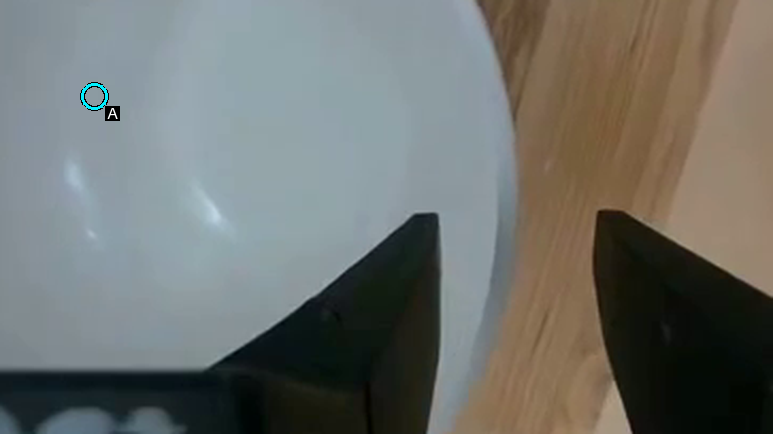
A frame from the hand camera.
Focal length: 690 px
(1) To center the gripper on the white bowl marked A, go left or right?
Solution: Left.
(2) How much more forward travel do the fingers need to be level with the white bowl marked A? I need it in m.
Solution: 0.06 meters.
